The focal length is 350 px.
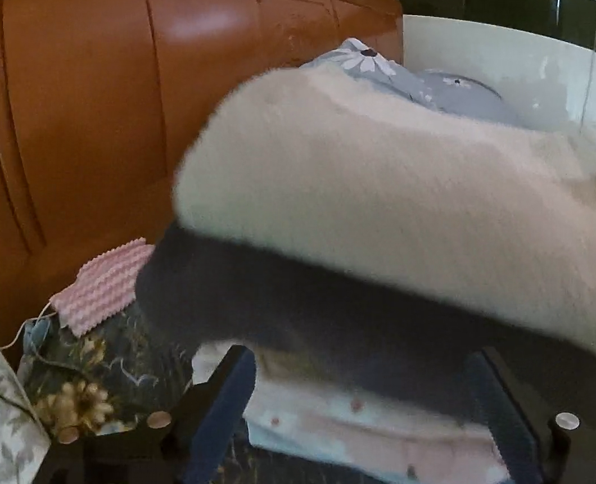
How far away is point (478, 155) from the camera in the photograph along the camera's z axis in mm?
191

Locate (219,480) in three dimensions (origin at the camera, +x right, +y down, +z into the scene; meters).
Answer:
(-0.086, 0.224, 0.269)

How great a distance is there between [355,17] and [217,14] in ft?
2.11

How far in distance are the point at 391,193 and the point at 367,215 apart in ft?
0.05

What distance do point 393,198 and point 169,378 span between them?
1.132ft

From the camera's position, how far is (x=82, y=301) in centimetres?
42.7

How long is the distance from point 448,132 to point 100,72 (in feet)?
1.64

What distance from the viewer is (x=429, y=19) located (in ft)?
4.86

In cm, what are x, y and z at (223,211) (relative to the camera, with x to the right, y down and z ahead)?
(-3.9, -1.6, 17.7)

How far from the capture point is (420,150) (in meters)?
0.18

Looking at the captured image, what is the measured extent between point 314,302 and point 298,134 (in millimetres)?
90

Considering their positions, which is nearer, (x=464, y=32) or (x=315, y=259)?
(x=315, y=259)

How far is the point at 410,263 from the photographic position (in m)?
0.16

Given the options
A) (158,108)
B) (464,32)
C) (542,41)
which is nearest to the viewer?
(158,108)

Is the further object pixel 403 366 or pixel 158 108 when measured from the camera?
pixel 158 108

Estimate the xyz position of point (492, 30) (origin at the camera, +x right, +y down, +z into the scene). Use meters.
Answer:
(0.933, -1.115, 1.321)

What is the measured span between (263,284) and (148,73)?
0.50 meters

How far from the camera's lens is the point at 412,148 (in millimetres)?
182

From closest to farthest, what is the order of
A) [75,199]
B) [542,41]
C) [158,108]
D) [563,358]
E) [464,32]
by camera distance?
[563,358] < [75,199] < [158,108] < [542,41] < [464,32]

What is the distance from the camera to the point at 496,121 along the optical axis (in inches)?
39.66

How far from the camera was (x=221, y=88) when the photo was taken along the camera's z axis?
2.084 ft

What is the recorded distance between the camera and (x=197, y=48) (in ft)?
1.82
